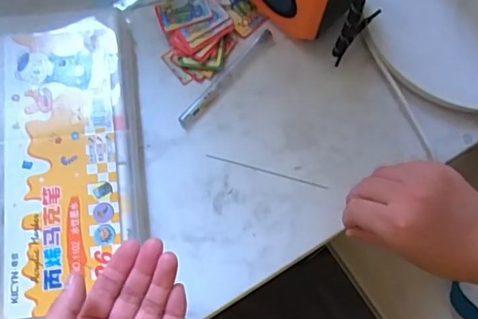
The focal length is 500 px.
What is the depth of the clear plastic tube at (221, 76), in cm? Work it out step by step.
Edge pixels: (179, 122), (270, 31)
Real size ≈ 11.7 cm
Apparent size = √((270 − 179)² + (122 − 31)²) = 129 px
Distance = focal length × real size / apparent size = 500 × 11.7 / 129 = 45.3 cm
